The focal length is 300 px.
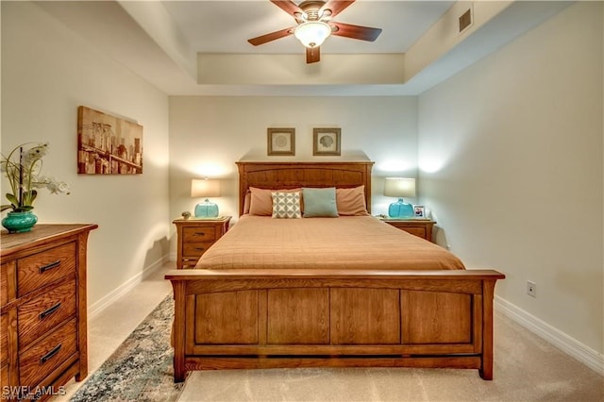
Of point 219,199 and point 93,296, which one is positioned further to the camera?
point 219,199

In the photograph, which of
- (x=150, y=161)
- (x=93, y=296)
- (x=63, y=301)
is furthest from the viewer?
(x=150, y=161)

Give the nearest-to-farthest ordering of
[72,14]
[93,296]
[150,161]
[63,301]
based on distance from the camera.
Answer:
[63,301], [72,14], [93,296], [150,161]

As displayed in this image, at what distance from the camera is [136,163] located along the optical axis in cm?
336

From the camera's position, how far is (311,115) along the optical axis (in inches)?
170

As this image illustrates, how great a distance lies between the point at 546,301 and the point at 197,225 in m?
3.50

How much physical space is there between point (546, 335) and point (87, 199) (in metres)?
3.77

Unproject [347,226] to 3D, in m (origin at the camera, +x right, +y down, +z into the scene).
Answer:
(0.44, 0.25, 2.94)

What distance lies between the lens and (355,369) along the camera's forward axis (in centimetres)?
189

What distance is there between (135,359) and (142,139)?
239 cm

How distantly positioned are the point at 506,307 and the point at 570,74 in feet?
6.24

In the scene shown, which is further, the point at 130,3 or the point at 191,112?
the point at 191,112

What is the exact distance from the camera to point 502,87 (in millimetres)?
2701

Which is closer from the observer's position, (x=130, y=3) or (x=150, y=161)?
(x=130, y=3)

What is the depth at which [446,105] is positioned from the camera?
362cm

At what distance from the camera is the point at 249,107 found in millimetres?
4293

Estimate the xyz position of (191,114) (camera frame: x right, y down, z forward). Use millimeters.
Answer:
(-1558, -1214, 4281)

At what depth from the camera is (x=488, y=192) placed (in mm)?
2936

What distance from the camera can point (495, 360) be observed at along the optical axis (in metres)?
2.00

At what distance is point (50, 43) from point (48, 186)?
49.3 inches

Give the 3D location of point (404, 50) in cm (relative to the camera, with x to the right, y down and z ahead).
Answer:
(123, -180, 365)

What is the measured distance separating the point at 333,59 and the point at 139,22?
87.8 inches

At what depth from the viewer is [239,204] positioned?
168 inches
